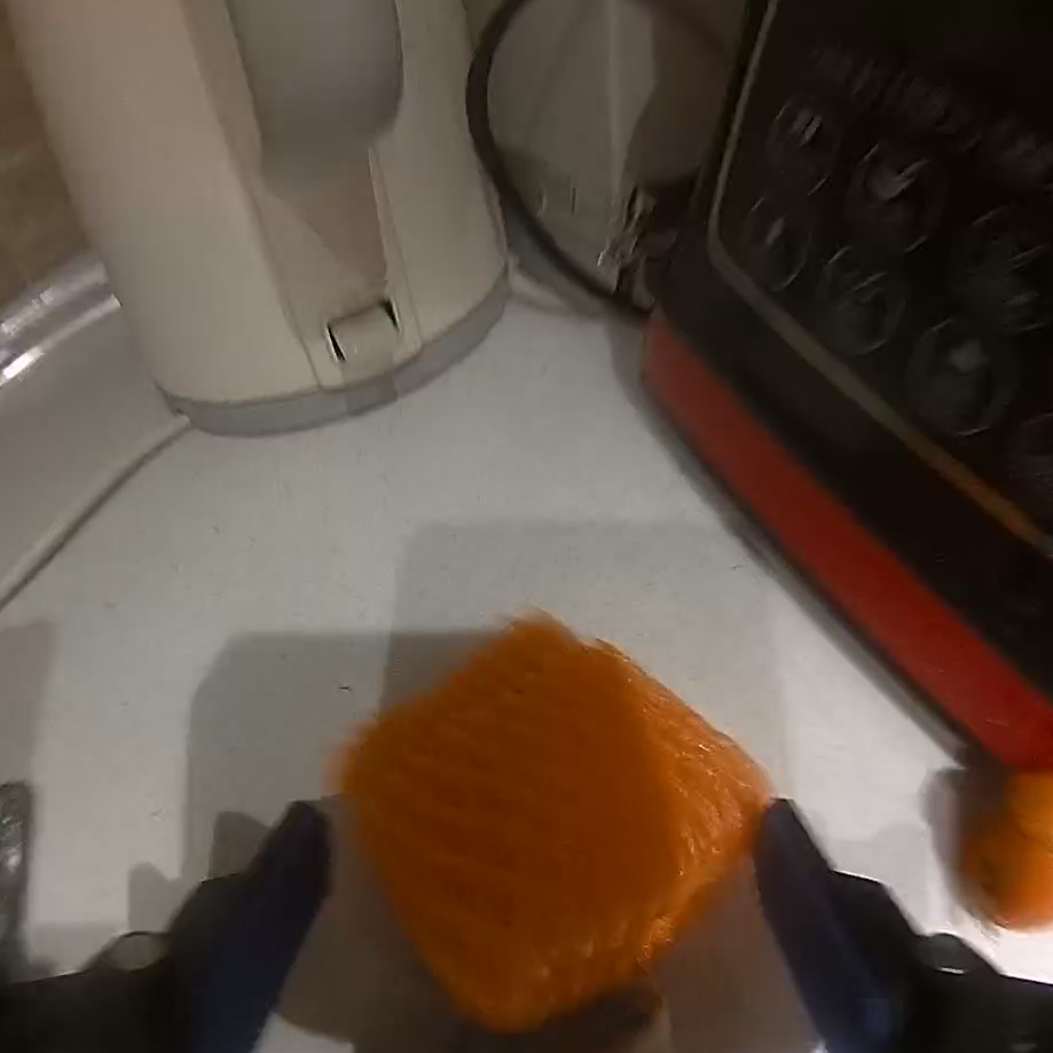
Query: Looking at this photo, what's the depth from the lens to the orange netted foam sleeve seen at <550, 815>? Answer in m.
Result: 0.114 m.
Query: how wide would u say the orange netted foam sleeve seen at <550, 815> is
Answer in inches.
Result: It's about 2.5 in across.
